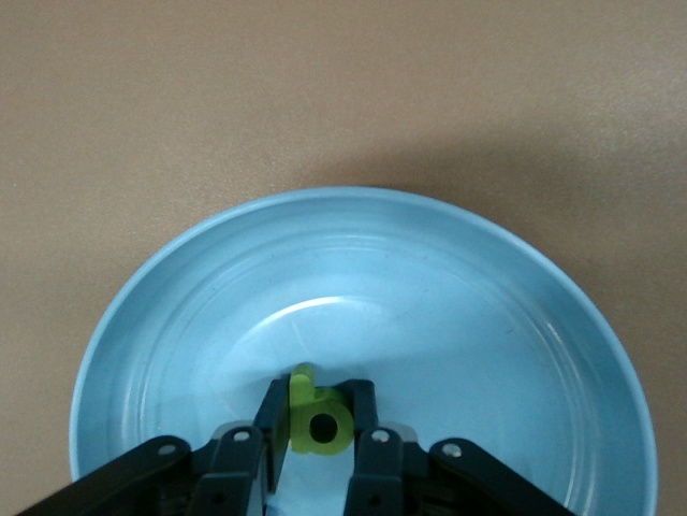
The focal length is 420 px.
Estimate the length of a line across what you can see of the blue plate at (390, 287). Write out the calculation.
True size ~ 17.1 cm
Edge pixels: (99, 324), (629, 362)
Apparent size = sqrt((629 - 99)**2 + (362 - 324)**2) = 531 px
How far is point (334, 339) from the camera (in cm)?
15.8
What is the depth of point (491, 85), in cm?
14.4
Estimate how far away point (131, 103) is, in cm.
15.7
